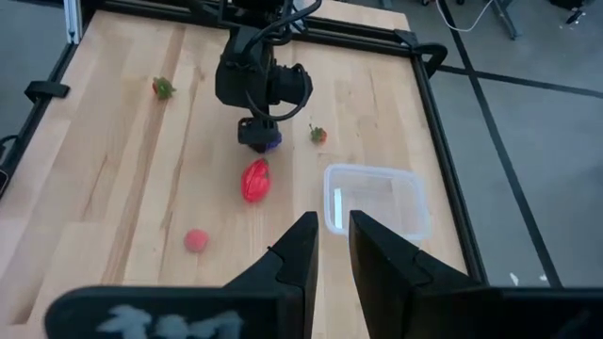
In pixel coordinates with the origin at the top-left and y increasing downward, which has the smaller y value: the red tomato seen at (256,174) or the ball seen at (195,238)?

the red tomato

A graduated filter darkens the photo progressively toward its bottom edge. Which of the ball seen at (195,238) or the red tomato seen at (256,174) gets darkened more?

the ball

